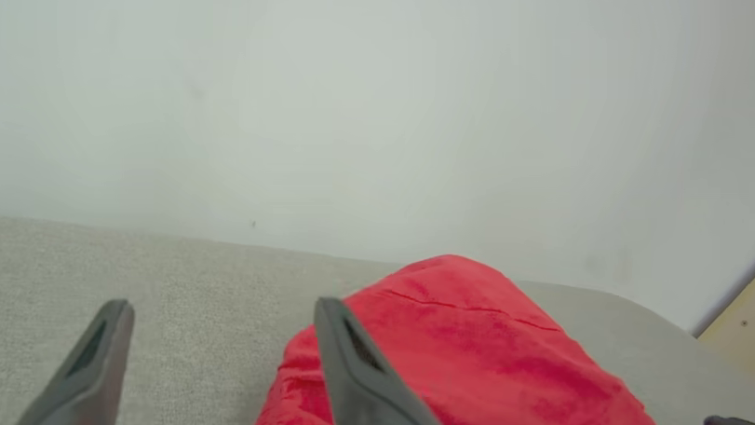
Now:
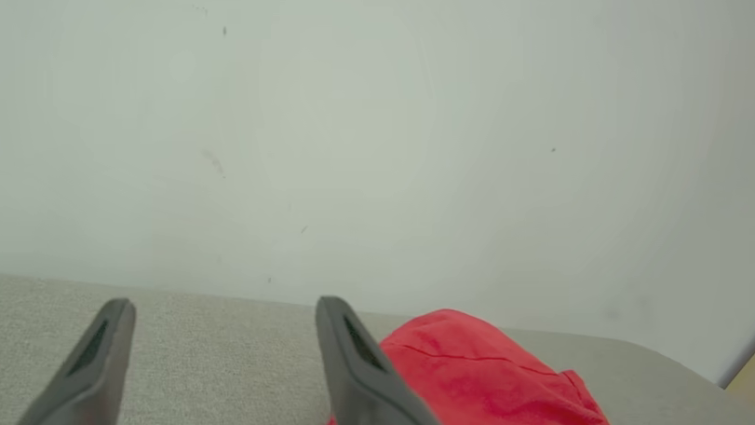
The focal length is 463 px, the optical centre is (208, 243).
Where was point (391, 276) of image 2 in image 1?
[376, 223]
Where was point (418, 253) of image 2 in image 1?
[404, 200]
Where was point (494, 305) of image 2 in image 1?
[476, 254]
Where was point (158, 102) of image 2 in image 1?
[136, 25]
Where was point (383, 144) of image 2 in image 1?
[376, 82]
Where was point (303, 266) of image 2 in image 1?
[286, 210]
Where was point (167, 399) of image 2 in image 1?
[141, 347]
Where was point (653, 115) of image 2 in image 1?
[654, 63]
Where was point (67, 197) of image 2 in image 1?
[36, 129]
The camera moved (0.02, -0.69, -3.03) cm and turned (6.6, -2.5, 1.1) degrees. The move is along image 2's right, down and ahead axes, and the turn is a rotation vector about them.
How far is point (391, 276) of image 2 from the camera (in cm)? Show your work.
Match in image 1: (376, 223)
Lens distortion: small
With the camera's turn undone = (376, 223) rotated by (-6.6, 2.5, -1.1) degrees = (400, 273)
Parallax in x = 400 - 391 = 9 px, too small to triangulate
Depth by eye ≈ 74.3 cm
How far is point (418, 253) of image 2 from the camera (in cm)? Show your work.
Match in image 1: (404, 200)
Lens distortion: small
With the camera's turn undone = (404, 200) rotated by (-6.6, 2.5, -1.1) degrees = (427, 249)
Parallax in x = 427 - 418 = 9 px, too small to triangulate
Depth by eye ≈ 73.3 cm
